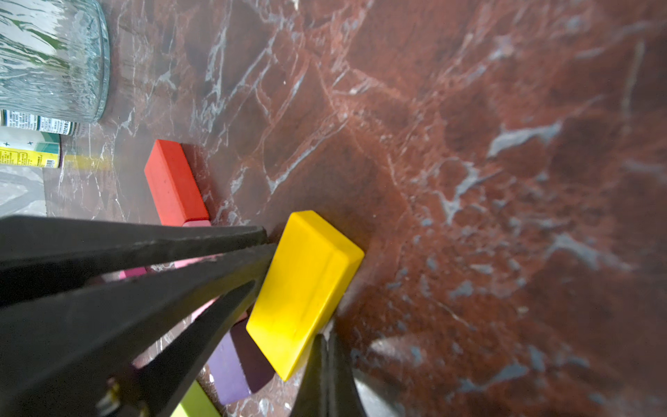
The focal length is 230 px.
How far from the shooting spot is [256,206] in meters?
0.121

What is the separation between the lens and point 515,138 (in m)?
0.062

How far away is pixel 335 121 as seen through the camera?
92 mm

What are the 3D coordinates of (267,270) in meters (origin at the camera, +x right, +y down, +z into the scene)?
(-0.025, 0.024, 0.100)

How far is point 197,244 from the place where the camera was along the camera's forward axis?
91 millimetres

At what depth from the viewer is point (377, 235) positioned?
0.085 meters

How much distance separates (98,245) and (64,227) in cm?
1.2

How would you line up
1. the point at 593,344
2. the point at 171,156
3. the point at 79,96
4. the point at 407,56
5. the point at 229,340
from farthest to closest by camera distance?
the point at 79,96 → the point at 171,156 → the point at 229,340 → the point at 407,56 → the point at 593,344

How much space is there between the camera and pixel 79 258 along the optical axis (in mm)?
67

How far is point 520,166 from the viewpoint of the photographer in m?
0.062

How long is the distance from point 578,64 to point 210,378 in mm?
219

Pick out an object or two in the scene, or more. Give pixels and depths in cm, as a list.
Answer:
- yellow block (306,289): 8.7 cm
- purple cube (235,360): 11.4 cm
- red bar (174,185): 14.1 cm

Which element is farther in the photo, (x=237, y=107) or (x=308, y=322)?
(x=237, y=107)

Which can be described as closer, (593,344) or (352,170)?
(593,344)

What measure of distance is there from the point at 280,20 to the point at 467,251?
11.6 cm

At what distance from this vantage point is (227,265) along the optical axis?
0.277 ft

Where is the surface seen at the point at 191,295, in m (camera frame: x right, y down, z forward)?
(-0.041, 0.024, 0.071)

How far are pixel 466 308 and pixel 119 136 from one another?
1.012ft
